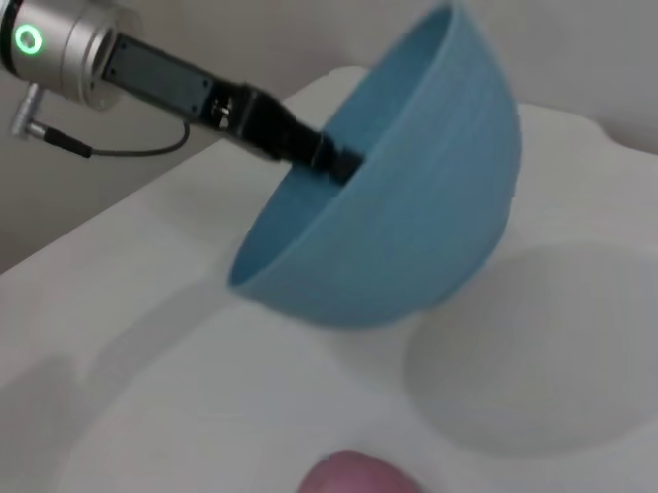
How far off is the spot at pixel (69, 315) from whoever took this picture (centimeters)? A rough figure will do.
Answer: About 59 cm.
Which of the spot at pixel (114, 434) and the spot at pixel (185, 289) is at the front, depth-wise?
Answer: The spot at pixel (114, 434) is closer to the camera.
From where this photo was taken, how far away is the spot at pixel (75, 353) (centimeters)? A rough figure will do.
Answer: It's roughly 54 cm from the lens.
